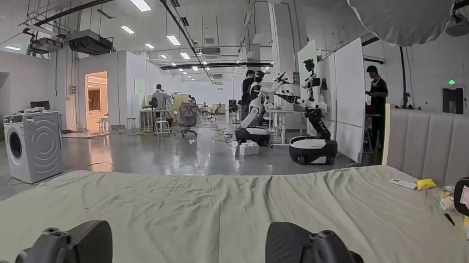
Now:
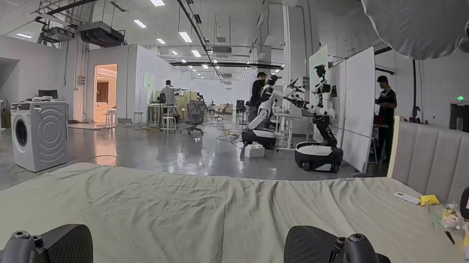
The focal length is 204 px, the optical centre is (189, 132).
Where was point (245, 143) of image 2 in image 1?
[240, 142]
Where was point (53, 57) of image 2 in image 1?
[43, 68]
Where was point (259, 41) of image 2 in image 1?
[248, 40]
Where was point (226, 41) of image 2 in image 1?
[215, 42]
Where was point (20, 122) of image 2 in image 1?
[13, 134]
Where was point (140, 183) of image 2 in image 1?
[136, 186]
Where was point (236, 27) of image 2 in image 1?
[224, 27]
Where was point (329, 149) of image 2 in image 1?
[323, 142]
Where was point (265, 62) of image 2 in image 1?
[254, 60]
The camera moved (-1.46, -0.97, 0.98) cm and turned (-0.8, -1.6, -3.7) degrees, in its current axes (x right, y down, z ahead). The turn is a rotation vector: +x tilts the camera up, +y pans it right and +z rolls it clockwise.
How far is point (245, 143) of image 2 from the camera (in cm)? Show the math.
Same point in image 1: (240, 142)
Lens distortion: small
With the camera's turn undone = (240, 142) rotated by (0.8, 1.6, 3.7) degrees = (245, 143)
Parallax in x = 245 - 245 = 0 px, too small to triangulate
Estimated depth: about 396.5 cm
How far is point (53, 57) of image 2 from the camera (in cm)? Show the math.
Same point in image 1: (43, 68)
Lens distortion: too large to triangulate
Estimated depth: about 629.2 cm
